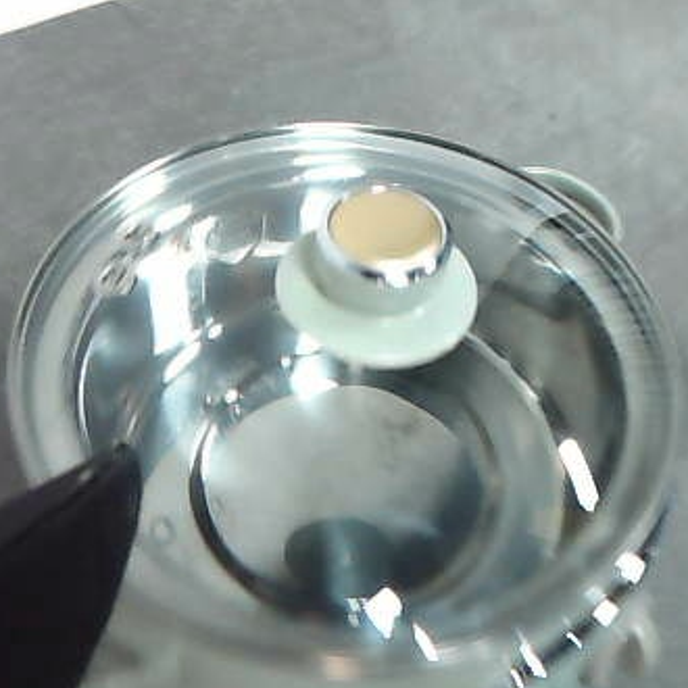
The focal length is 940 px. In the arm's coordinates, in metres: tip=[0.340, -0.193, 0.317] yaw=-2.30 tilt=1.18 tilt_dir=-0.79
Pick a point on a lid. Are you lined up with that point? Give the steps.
Lid: pixel (176, 320)
Going straight down, the gripper lands: below the image
Error right in the image ≈ -0.092 m
Error up in the image ≈ 0.195 m
Image right, in the arm's axes = (cos(yaw), sin(yaw)) = (cos(-2.30), sin(-2.30)) = (-0.666, -0.746)
Image up, in the arm's axes = (-sin(yaw), cos(yaw)) = (0.746, -0.666)
Move = error right · image right + error up · image up = -0.092 · (-0.666, -0.746) + 0.195 · (0.746, -0.666) = (0.207, -0.061) m
Goal = tip + move = (0.340, -0.193) + (0.207, -0.061) = (0.547, -0.254) m
Distance to move = √(0.207² + (-0.061)²) = 0.216 m
Lined up (within 0.02 m)? 0.216 ≥ 0.02, so no
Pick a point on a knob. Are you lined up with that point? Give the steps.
Knob: pixel (376, 276)
Going straight down, the gripper lands: below the image
Error right in the image ≈ -0.013 m
Error up in the image ≈ 0.145 m
Image right, in the arm's axes = (cos(yaw), sin(yaw)) = (cos(-2.30), sin(-2.30)) = (-0.666, -0.746)
Image up, in the arm's axes = (-sin(yaw), cos(yaw)) = (0.746, -0.666)
Move = error right · image right + error up · image up = -0.013 · (-0.666, -0.746) + 0.145 · (0.746, -0.666) = (0.117, -0.087) m
Goal = tip + move = (0.340, -0.193) + (0.117, -0.087) = (0.457, -0.280) m
Distance to move = √(0.117² + (-0.087)²) = 0.146 m
Lined up (within 0.02 m)? 0.146 ≥ 0.02, so no
